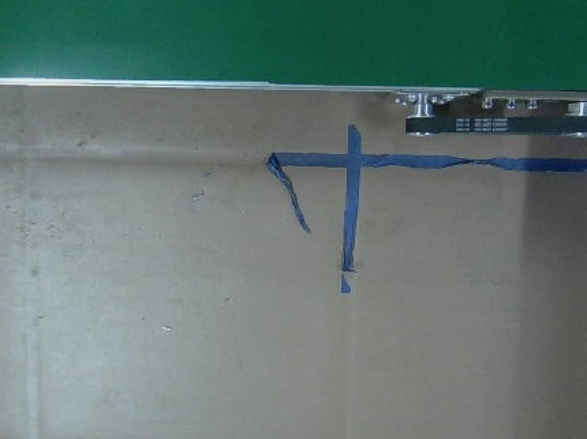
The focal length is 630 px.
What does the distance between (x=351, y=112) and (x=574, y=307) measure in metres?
0.228

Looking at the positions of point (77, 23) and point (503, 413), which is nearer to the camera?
point (77, 23)

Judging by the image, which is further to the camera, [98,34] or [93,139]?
[93,139]

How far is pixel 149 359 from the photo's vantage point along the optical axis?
49.6 cm

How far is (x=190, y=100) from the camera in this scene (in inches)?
18.94

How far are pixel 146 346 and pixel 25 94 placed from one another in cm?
21.4

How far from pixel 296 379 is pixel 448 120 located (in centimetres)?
22.7

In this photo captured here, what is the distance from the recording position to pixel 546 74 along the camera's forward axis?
1.331 feet

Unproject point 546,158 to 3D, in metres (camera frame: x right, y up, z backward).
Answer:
(0.190, 0.045, -0.482)

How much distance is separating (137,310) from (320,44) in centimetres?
24.5

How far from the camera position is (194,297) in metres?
0.492

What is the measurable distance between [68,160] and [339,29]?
228mm

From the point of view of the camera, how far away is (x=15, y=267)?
0.491m

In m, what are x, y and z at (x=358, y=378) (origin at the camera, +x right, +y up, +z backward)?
(0.051, -0.125, -0.495)

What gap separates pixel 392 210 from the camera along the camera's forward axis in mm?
486

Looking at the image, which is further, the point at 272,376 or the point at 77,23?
the point at 272,376

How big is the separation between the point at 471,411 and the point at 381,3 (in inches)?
12.30

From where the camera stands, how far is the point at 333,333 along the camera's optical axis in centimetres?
49.3

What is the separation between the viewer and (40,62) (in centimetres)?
41.0

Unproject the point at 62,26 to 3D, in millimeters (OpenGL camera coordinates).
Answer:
(-148, 123, -409)

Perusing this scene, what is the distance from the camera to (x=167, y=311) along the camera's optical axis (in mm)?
493
